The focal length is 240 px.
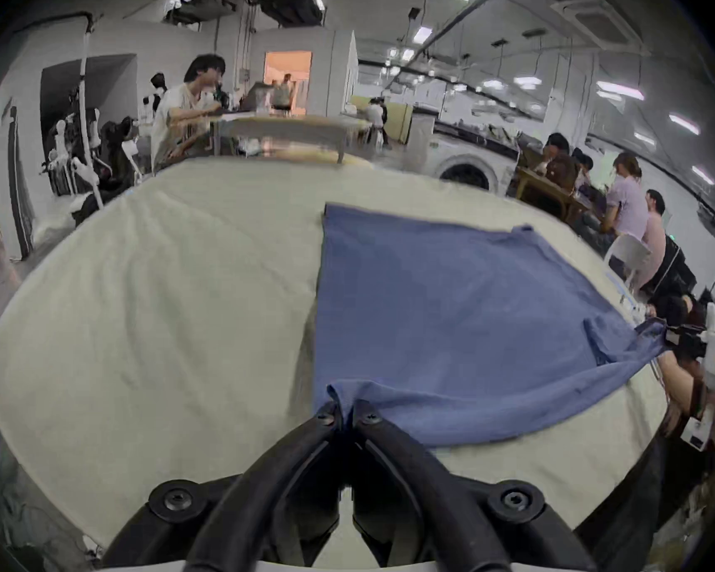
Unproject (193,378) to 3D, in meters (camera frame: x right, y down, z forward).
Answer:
(-0.148, 0.083, 0.170)

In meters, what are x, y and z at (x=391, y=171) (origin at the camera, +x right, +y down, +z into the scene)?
(0.143, -0.470, 0.905)

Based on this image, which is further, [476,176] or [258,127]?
[476,176]

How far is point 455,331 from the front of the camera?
241 millimetres

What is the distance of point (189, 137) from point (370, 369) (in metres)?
1.691

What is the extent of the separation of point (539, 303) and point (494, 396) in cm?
21.0

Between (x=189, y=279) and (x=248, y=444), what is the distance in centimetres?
22.0

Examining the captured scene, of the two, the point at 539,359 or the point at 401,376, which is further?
the point at 539,359

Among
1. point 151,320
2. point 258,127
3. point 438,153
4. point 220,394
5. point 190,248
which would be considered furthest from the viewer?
point 438,153

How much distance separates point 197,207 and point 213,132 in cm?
110.3

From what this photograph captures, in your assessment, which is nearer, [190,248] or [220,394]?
[220,394]

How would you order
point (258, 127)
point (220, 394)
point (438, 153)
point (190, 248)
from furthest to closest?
point (438, 153) → point (258, 127) → point (190, 248) → point (220, 394)

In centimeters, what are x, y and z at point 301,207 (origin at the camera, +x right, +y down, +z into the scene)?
(-11.2, -16.1, 45.9)

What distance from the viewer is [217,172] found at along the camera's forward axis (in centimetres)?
62.4

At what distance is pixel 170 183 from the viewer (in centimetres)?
52.4

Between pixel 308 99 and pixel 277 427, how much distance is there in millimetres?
6356

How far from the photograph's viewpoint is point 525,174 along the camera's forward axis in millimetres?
1146

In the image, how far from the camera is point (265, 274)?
11.36 inches

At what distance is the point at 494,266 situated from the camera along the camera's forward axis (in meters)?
0.357

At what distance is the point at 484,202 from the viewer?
0.806m

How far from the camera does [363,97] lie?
521.2 cm

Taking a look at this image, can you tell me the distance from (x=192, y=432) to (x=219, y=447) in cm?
2.8

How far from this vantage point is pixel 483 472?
0.137m
